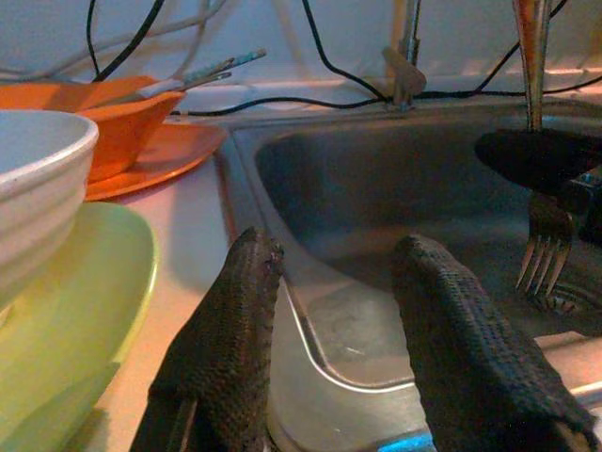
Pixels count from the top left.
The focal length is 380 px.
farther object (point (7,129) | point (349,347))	Point (7,129)
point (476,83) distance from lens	588 mm
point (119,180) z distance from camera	291 mm
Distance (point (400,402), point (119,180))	260 mm
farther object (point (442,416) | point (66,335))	Point (66,335)
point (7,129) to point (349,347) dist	181 mm
